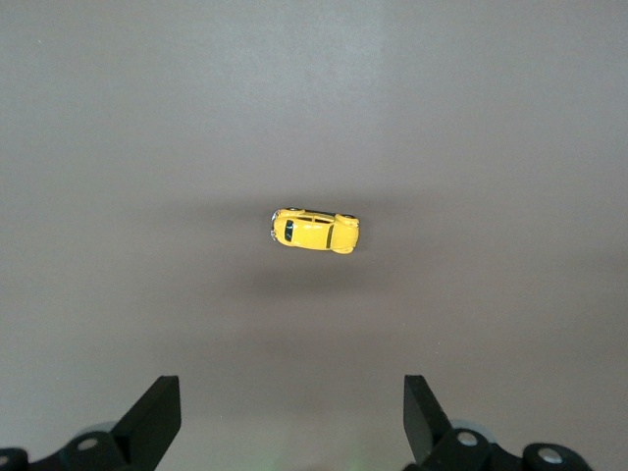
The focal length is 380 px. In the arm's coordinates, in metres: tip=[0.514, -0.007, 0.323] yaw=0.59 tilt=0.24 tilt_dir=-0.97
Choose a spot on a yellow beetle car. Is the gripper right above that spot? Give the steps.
Yellow beetle car: at (310, 230)
Going straight down, the gripper lands at: (307, 203)
Error right in the picture ≈ 0.005 m
Error up in the picture ≈ -0.024 m
Picture right, in the arm's axes = (cos(yaw), sin(yaw)) = (cos(0.59), sin(0.59)) = (0.831, 0.556)
Picture up, in the arm's axes = (-sin(yaw), cos(yaw)) = (-0.556, 0.831)
Move = error right × picture right + error up × picture up = 0.005 × (0.831, 0.556) + (-0.024) × (-0.556, 0.831) = (0.017, -0.017) m
Goal = tip + move = (0.514, -0.007) + (0.017, -0.017) = (0.531, -0.024) m
Distance to move = √(0.017² + (-0.017)²) = 0.024 m
Lined up (within 0.02 m)? 0.024 ≥ 0.02, so no
